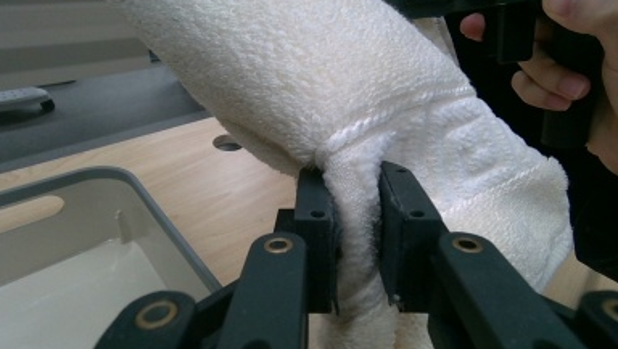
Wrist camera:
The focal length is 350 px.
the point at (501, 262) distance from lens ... 6.4 cm
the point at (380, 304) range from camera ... 9.2 cm
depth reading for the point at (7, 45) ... 109.2 cm
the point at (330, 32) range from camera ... 10.4 cm
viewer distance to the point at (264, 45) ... 9.5 cm
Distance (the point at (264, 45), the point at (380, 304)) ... 7.6 cm
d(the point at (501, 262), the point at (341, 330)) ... 4.6 cm
